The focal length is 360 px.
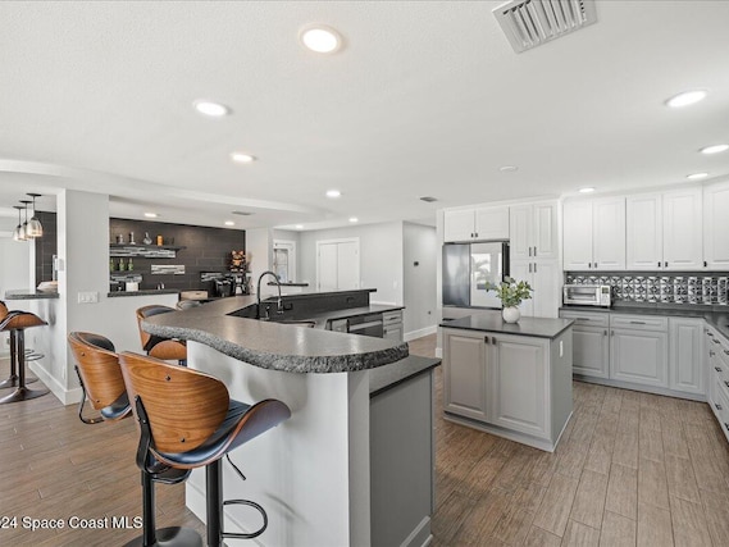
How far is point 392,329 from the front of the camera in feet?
14.9

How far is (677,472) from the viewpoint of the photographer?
94.0 inches

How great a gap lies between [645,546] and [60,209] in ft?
17.9

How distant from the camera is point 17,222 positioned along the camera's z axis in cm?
610

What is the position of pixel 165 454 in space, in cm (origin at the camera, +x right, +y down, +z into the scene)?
(-68, 62, 128)

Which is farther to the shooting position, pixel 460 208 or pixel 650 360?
pixel 460 208

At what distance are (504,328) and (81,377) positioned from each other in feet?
8.98

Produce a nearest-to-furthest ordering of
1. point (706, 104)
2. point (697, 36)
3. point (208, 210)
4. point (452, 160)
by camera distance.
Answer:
point (697, 36), point (706, 104), point (452, 160), point (208, 210)

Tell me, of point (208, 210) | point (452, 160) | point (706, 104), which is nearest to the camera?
point (706, 104)

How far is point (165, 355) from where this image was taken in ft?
9.53

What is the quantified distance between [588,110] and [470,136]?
0.73m

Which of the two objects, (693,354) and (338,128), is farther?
(693,354)

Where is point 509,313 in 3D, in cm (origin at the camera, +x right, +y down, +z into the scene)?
(127, 35, 314)

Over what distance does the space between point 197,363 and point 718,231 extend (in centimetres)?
504

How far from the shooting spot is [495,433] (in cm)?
297

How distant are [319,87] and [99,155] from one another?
7.21 feet

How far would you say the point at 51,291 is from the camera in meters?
4.35

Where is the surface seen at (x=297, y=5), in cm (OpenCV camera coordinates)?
(-23, -96, 131)

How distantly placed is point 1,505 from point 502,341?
3.40m

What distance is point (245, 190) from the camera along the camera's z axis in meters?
4.32

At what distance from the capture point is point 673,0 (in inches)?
49.4

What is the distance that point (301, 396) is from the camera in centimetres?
141

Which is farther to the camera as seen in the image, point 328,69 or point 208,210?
point 208,210
